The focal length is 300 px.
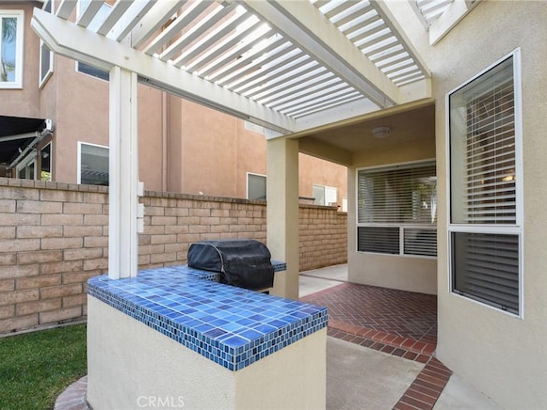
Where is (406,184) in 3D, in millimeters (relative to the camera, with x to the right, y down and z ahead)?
(2938, -448, 6746)

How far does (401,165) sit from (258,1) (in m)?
5.58

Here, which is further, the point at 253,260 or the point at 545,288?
the point at 253,260

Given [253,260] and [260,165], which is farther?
[260,165]

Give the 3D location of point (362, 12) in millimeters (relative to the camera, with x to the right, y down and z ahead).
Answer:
(726, -1568, 2471)

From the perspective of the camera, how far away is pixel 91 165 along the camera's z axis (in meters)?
6.72

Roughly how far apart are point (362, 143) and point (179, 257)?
4.47 meters

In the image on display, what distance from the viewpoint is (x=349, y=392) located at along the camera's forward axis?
2.78 meters

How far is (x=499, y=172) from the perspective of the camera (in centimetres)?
271

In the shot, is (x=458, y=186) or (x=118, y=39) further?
(x=458, y=186)

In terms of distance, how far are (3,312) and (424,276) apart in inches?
279

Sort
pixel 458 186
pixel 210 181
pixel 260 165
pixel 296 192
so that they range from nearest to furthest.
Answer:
pixel 458 186, pixel 296 192, pixel 210 181, pixel 260 165

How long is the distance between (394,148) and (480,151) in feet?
13.0

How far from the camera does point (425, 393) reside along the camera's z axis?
9.12 feet

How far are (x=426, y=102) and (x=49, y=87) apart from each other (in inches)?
299

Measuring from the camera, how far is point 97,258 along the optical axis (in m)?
4.56

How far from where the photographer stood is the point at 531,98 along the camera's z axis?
235cm

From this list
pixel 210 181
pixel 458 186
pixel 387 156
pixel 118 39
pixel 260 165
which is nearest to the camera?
pixel 118 39

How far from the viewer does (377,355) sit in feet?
11.5

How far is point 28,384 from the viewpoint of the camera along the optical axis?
9.03ft

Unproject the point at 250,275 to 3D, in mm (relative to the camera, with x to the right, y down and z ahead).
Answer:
(-246, 755, 3244)

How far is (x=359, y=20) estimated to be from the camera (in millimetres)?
2639

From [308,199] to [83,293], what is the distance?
28.2ft
